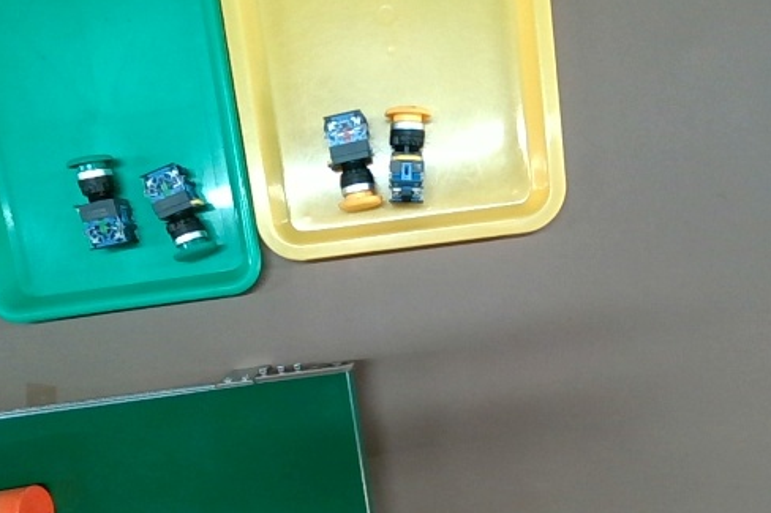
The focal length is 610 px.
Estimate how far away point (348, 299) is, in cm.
56.1
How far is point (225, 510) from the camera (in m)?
0.521
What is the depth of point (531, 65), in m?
0.513
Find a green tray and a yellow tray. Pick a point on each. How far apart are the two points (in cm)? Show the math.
Green tray: pixel (62, 60), depth ≈ 53.1 cm
Yellow tray: pixel (329, 37), depth ≈ 52.3 cm
Difference in the image plane ≈ 23.6 cm
Depth difference = 53.1 − 52.3 = 0.8 cm
Total distance = √(difference in the image plane² + depth difference²) = √(23.6² + 0.8²) = 23.6 cm
